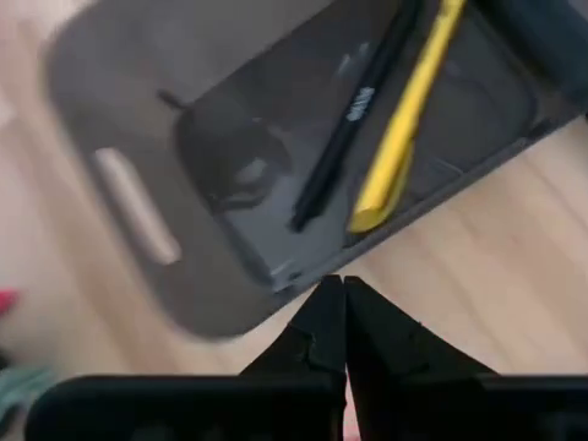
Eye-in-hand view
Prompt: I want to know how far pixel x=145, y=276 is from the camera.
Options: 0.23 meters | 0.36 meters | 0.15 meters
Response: 0.23 meters

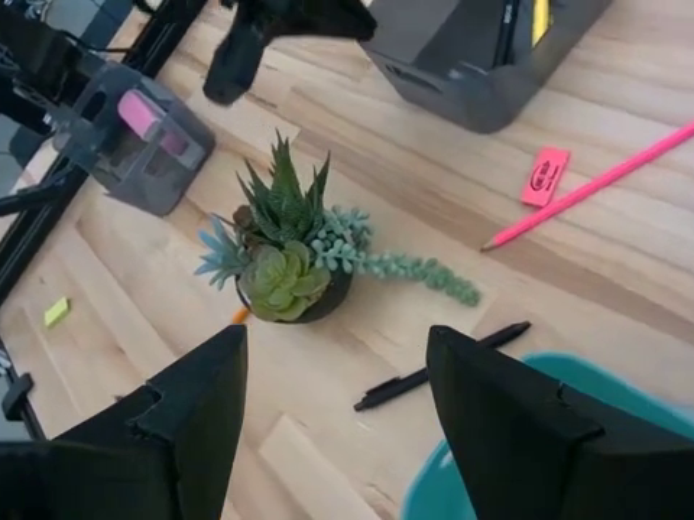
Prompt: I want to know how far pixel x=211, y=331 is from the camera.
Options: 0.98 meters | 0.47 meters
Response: 0.47 meters

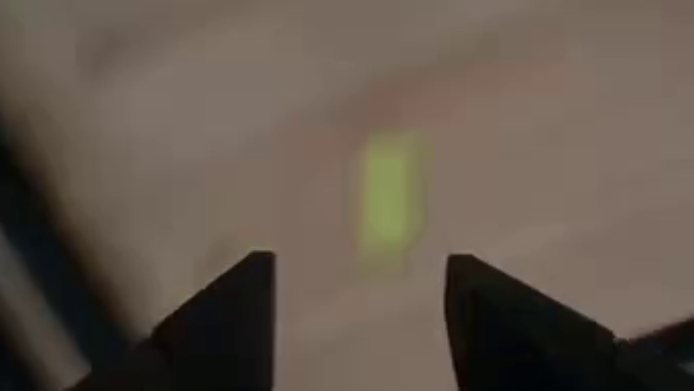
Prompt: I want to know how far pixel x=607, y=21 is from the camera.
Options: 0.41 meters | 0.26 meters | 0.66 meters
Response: 0.26 meters

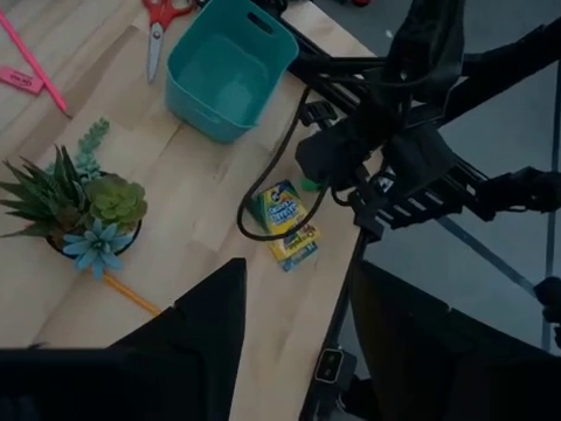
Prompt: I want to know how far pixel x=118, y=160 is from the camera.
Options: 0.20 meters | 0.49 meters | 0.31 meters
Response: 0.49 meters

